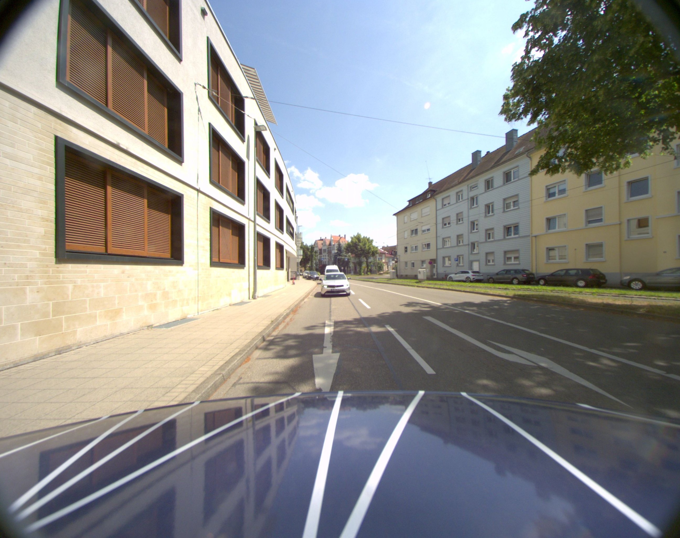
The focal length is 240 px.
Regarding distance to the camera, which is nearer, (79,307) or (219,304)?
(79,307)

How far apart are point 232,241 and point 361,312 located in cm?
656

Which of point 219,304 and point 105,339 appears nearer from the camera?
point 105,339

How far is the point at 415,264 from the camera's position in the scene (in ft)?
146

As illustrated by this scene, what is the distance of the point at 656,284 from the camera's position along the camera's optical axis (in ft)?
45.5

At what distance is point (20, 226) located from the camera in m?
3.61

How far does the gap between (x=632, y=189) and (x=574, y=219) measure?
4.10 meters

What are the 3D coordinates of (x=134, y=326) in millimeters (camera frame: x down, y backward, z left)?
(1244, -5471, 4742)

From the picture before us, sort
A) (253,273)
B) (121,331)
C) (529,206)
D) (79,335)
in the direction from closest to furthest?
(79,335) < (121,331) < (253,273) < (529,206)

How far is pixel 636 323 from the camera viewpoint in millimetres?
6075

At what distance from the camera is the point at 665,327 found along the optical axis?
562cm

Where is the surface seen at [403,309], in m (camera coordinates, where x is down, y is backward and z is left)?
(1.48, -9.28, -2.41)

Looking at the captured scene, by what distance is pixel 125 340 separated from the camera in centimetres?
524

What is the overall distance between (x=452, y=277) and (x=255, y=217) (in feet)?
81.7

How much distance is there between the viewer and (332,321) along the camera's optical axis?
784cm

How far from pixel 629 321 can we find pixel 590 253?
20327mm

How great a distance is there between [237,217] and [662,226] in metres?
27.5

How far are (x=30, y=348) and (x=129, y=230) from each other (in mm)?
2818

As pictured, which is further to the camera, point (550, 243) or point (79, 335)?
point (550, 243)

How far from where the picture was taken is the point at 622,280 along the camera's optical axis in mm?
15281

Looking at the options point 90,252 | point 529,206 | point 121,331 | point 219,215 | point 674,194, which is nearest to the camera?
point 90,252

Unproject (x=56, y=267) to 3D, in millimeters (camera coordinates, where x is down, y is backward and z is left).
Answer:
(-67, -4013, 4785)

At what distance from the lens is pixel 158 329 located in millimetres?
6199
